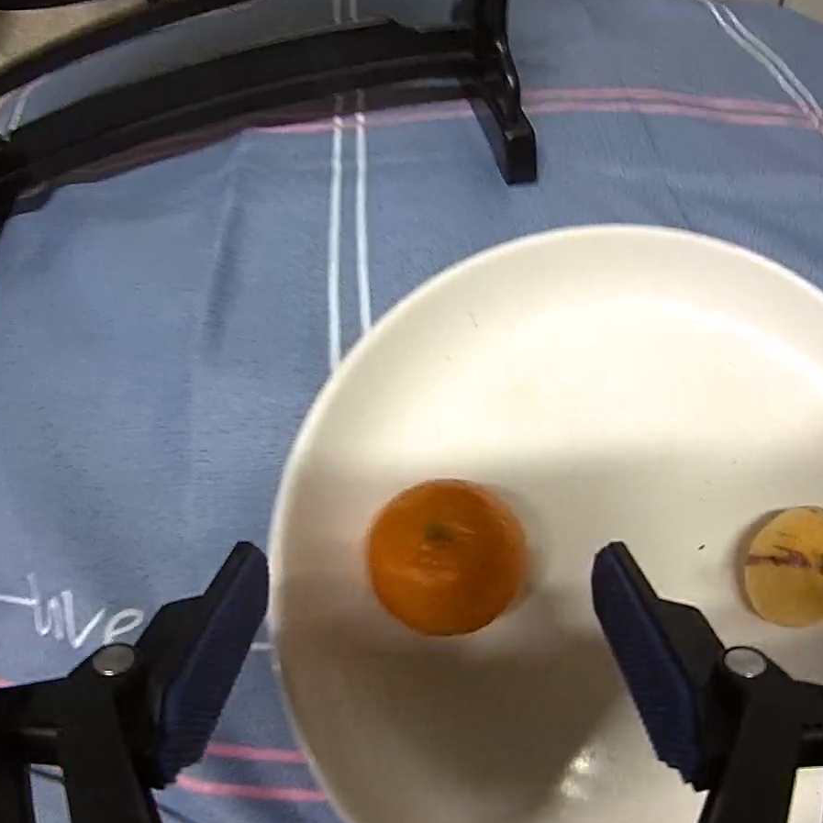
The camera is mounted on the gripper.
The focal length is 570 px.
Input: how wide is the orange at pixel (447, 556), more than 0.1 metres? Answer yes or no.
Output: no
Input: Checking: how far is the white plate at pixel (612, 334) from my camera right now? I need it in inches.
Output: ~8.2 inches
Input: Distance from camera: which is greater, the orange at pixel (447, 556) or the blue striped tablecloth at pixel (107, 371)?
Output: the blue striped tablecloth
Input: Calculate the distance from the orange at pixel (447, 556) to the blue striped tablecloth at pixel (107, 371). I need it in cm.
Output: ~17.8 centimetres
